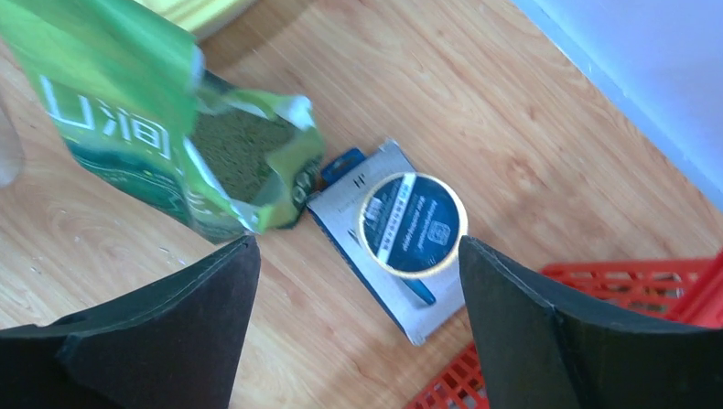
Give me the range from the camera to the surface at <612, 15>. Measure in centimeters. Roughly 44.4 cm.
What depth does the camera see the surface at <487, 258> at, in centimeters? Roughly 11.7 cm.
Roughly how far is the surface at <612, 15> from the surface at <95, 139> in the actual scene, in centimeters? Roughly 53.1 cm.
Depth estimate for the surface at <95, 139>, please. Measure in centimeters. Roughly 25.8 cm.
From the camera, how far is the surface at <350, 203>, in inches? Roughly 16.3 in.
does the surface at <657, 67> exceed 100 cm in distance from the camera Nope.
